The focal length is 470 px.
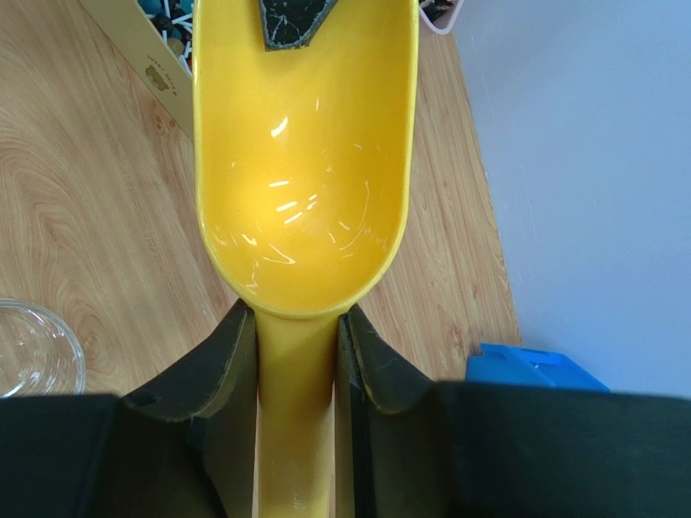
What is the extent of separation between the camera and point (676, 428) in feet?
0.11

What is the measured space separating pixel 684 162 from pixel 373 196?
515 mm

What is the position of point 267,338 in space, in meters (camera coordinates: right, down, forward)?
(-0.022, 0.022, 0.127)

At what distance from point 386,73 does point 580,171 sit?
20.83 inches

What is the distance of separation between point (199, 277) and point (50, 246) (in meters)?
0.11

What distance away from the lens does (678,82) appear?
490 millimetres

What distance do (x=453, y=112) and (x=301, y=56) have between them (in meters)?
0.52

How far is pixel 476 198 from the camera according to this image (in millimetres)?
637

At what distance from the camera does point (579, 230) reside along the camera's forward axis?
60.6cm

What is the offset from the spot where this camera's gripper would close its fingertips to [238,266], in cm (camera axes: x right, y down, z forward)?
(-1.2, -1.5, -2.2)

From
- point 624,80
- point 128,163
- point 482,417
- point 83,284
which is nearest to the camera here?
point 482,417

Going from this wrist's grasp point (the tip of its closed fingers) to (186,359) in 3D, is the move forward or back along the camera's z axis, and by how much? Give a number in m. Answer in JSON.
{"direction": "back", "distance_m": 0.056}

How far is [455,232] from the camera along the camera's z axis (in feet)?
1.97

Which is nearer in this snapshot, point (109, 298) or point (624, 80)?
point (109, 298)

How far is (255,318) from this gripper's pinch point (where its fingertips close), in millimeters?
27

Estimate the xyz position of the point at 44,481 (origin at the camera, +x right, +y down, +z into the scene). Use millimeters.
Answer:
(-20, 15, 29)

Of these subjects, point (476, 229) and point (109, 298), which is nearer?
point (109, 298)

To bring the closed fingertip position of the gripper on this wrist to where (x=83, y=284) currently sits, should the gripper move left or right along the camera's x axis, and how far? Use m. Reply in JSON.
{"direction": "left", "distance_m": 0.156}

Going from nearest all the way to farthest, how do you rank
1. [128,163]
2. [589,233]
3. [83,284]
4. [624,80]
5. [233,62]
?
[233,62]
[83,284]
[128,163]
[624,80]
[589,233]

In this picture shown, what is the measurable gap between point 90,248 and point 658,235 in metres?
0.58

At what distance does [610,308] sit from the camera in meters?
0.61

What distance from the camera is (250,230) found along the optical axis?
131mm

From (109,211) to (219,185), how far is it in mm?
219

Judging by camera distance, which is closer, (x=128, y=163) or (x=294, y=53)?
(x=294, y=53)

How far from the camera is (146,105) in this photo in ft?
1.06

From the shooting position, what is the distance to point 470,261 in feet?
2.05

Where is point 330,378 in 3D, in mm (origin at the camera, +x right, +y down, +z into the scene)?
(-5, 34, 133)
